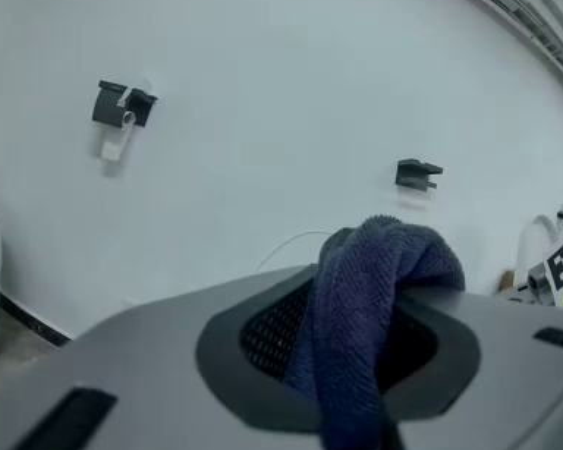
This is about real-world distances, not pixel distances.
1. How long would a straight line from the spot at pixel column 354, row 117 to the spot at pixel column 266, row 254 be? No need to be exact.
About 0.59 m.
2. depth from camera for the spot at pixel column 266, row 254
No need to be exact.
About 0.77 m.
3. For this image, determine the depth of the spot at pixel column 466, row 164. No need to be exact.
About 0.80 m.
